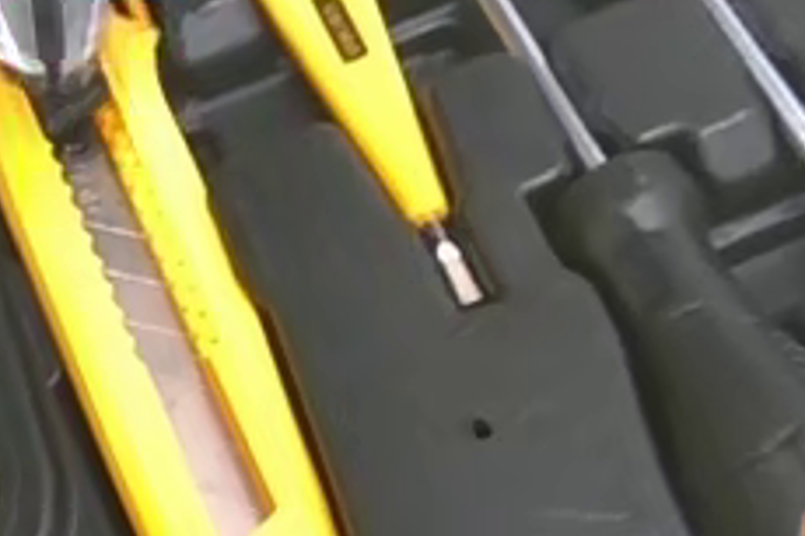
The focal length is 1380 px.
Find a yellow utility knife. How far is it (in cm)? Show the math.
Location: (113, 225)
Endpoints: (65, 355), (239, 291)
Apparent size = √((239 − 65)² + (355 − 291)²) = 185 px
Physical size ≈ 2.6 cm
Distance = focal length × physical size / apparent size = 1380 × 2.6 / 185 = 19.4 cm
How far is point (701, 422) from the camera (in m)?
0.171
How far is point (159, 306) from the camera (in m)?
0.199
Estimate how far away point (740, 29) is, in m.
0.197
